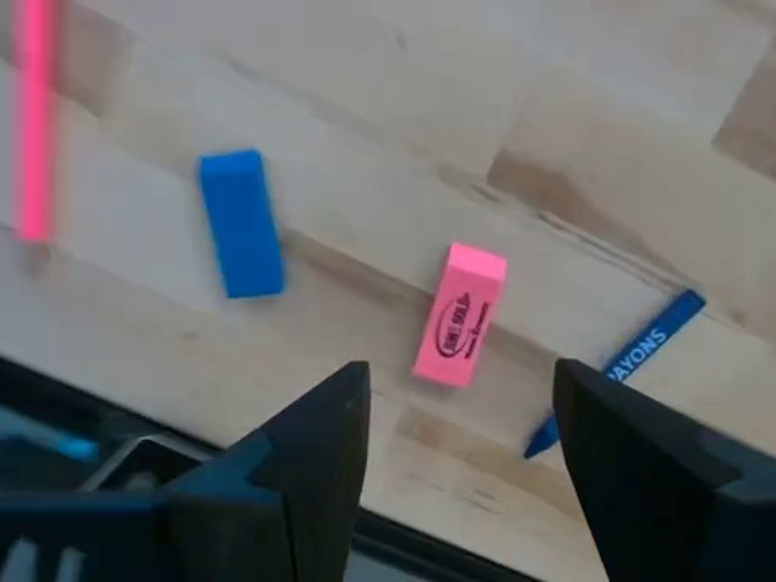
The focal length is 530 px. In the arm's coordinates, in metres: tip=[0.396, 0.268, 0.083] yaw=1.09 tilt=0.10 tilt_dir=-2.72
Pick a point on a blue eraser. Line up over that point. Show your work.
Blue eraser: pixel (235, 188)
Where the gripper would land: (468, 280)
Gap right in the picture ~ -0.081 m
Gap up in the picture ~ 0.031 m
Picture right, in the arm's axes = (cos(yaw), sin(yaw)) = (cos(1.09), sin(1.09)) = (0.462, 0.887)
Picture up, in the arm's axes = (-sin(yaw), cos(yaw)) = (-0.887, 0.462)
Move = gap right * picture right + gap up * picture up = -0.081 * (0.462, 0.887) + 0.031 * (-0.887, 0.462) = (-0.065, -0.058) m
New position = tip + move = (0.396, 0.268) + (-0.065, -0.058) = (0.331, 0.210) m
Length of the move = sqrt((-0.065)**2 + (-0.058)**2) = 0.087 m
Already lined up (within 0.02 m)? 0.087 >= 0.02, so no
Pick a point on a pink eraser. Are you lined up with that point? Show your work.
Pink eraser: pixel (476, 267)
Where the gripper would land: (468, 280)
Gap right in the picture ~ 0.003 m
Gap up in the picture ~ 0.004 m
Picture right, in the arm's axes = (cos(yaw), sin(yaw)) = (cos(1.09), sin(1.09)) = (0.462, 0.887)
Picture up, in the arm's axes = (-sin(yaw), cos(yaw)) = (-0.887, 0.462)
Move = gap right * picture right + gap up * picture up = 0.003 * (0.462, 0.887) + 0.004 * (-0.887, 0.462) = (-0.002, 0.005) m
New position = tip + move = (0.396, 0.268) + (-0.002, 0.005) = (0.394, 0.273) m
Length of the move = sqrt((-0.002)**2 + 0.005**2) = 0.005 m
Lined up (within 0.02 m)? 0.005 < 0.02, so yes
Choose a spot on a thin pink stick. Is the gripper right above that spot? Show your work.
Thin pink stick: pixel (41, 73)
Where the gripper would land: (468, 280)
Gap right in the picture ~ -0.144 m
Gap up in the picture ~ 0.069 m
Picture right, in the arm's axes = (cos(yaw), sin(yaw)) = (cos(1.09), sin(1.09)) = (0.462, 0.887)
Picture up, in the arm's axes = (-sin(yaw), cos(yaw)) = (-0.887, 0.462)
Move = gap right * picture right + gap up * picture up = -0.144 * (0.462, 0.887) + 0.069 * (-0.887, 0.462) = (-0.128, -0.096) m
New position = tip + move = (0.396, 0.268) + (-0.128, -0.096) = (0.268, 0.172) m
Length of the move = sqrt((-0.128)**2 + (-0.096)**2) = 0.160 m
Lined up (within 0.02 m)? 0.160 >= 0.02, so no
